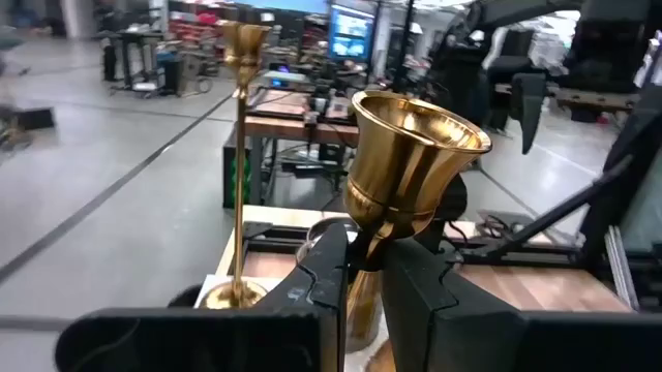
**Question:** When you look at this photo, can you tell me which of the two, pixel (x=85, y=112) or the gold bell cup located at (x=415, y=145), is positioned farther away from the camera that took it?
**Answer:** pixel (x=85, y=112)

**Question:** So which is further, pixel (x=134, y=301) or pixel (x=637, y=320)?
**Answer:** pixel (x=134, y=301)

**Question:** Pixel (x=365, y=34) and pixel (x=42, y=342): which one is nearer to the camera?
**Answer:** pixel (x=42, y=342)

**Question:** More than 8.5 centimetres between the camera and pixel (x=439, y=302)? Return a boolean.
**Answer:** false

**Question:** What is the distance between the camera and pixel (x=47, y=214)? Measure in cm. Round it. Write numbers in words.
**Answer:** two hundred six centimetres

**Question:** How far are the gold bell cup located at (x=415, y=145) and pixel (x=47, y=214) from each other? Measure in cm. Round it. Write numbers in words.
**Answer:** two hundred sixty-nine centimetres

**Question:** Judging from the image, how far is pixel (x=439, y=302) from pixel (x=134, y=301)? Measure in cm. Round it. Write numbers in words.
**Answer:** one hundred eighty-two centimetres

